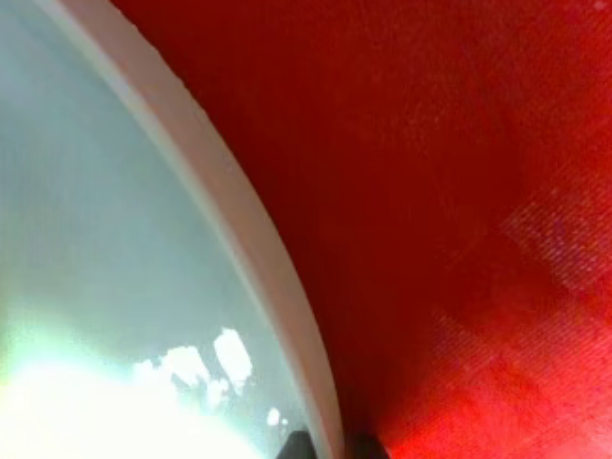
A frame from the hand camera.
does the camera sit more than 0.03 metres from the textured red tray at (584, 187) Yes.
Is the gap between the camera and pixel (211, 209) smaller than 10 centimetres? Yes.
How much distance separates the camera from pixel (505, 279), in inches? 2.9 inches.
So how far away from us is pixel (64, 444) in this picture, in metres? 0.125 metres.
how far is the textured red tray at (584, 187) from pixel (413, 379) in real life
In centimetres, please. 3.6 centimetres.
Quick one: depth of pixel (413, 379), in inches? 3.4 inches.
